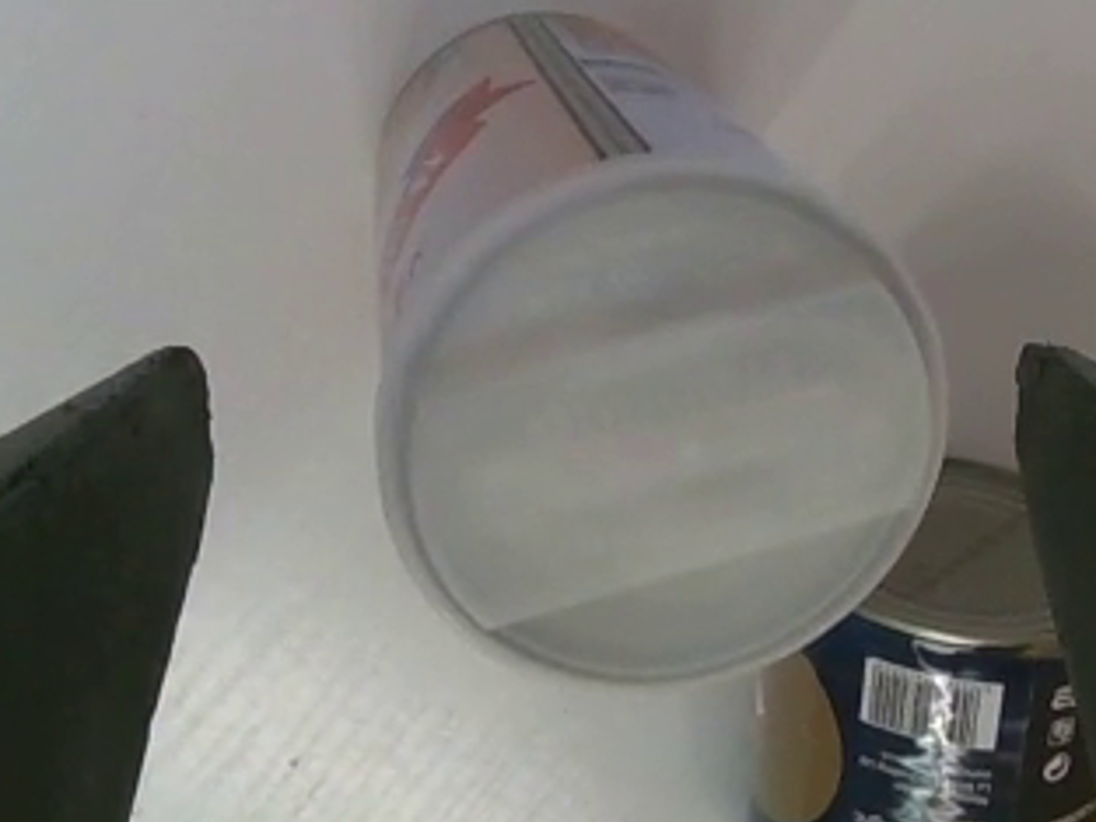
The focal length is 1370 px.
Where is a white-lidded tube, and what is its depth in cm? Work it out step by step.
Location: (663, 386)
Opposite edges: (386, 348), (936, 348)
Apparent span = 936 - 386 = 550 px
Physical span ≈ 6.2 cm
Distance from the camera = focal length × physical span / apparent span = 1370 × 6.2 / 550 = 15.4 cm
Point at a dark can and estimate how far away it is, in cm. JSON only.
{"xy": [926, 813], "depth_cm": 24.3}
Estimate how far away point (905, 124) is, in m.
0.279
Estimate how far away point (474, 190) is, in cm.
16.4
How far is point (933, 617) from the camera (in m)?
0.239
